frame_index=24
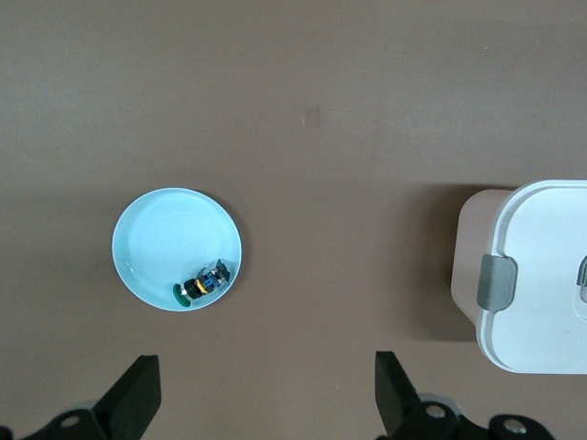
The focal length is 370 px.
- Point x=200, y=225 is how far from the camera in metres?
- 0.536 m
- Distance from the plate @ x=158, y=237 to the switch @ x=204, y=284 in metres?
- 0.100 m
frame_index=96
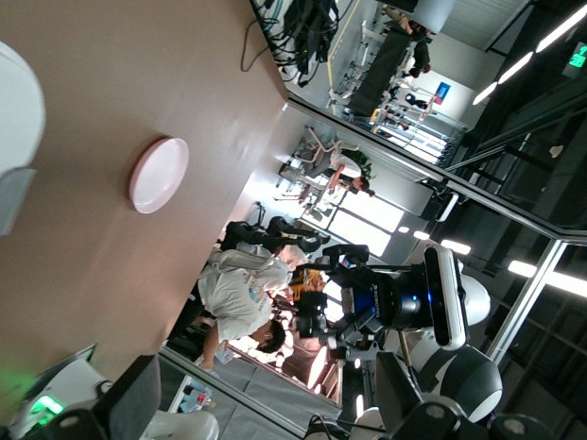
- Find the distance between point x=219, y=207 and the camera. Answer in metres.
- 1.332 m
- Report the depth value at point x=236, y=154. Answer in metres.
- 1.219 m
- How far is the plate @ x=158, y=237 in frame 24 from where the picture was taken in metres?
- 0.537 m
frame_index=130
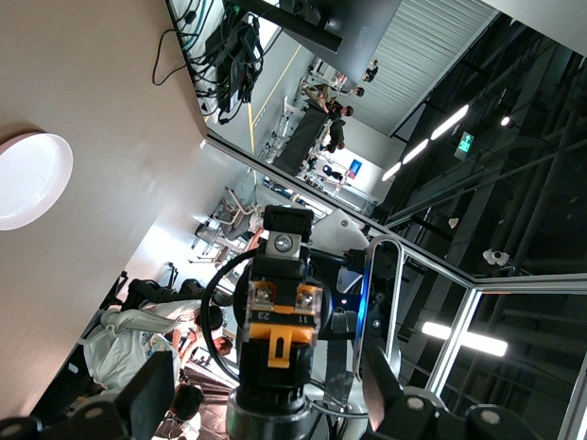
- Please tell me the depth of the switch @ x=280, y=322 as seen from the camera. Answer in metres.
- 0.196 m
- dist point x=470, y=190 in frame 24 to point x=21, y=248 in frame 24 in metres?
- 0.669 m
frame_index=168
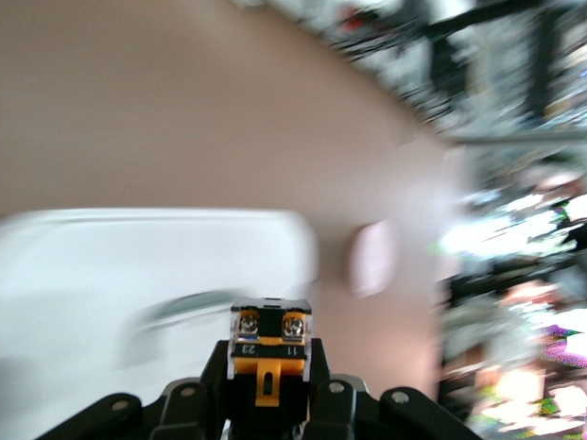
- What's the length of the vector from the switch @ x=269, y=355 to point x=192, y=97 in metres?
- 0.409 m
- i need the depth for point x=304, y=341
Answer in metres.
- 0.130 m
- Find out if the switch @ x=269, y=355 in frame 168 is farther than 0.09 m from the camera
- yep
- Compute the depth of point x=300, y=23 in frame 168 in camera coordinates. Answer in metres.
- 0.600 m
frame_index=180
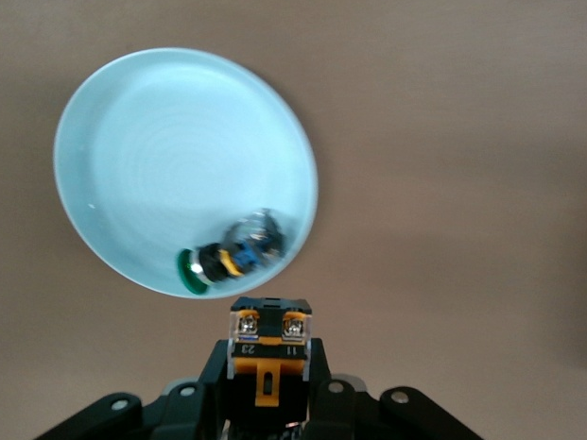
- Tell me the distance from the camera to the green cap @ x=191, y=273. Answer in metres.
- 0.276 m
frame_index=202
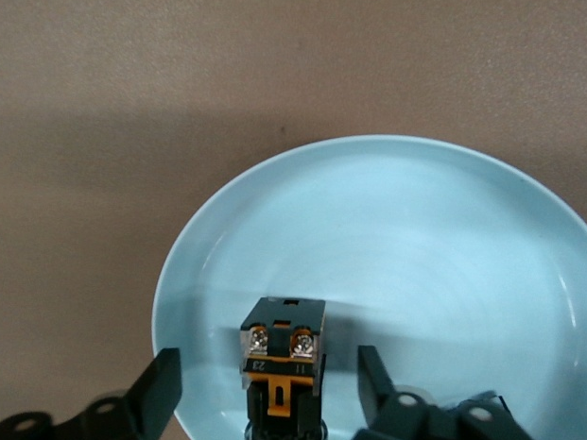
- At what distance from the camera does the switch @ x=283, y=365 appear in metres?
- 0.126 m
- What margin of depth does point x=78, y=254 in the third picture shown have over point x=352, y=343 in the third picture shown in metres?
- 0.590 m
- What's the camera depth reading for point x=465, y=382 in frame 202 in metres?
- 0.156 m
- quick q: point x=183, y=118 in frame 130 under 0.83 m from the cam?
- nope
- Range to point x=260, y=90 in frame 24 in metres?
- 0.508 m
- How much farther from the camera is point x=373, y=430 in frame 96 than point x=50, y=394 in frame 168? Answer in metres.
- 0.255 m
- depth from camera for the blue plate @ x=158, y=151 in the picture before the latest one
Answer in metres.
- 0.268 m
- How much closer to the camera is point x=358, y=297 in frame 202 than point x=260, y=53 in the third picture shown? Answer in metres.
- 1.013 m
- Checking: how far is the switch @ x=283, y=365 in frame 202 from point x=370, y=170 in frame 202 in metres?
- 0.077 m
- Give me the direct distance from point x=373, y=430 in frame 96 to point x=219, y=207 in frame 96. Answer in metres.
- 0.983 m
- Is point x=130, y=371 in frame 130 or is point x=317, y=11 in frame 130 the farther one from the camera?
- point x=130, y=371 in frame 130
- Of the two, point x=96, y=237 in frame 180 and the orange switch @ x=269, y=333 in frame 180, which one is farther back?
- point x=96, y=237 in frame 180
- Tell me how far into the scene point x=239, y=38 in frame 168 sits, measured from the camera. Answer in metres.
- 0.506 m
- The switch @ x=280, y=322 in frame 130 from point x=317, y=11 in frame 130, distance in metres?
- 0.973 m
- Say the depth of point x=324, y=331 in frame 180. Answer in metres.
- 0.328 m
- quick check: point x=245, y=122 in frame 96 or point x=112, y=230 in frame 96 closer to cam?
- point x=112, y=230 in frame 96
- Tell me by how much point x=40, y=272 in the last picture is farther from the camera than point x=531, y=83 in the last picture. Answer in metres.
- 0.056 m
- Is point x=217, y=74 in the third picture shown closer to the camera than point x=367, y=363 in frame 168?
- nope
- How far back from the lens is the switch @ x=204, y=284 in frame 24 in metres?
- 0.514 m
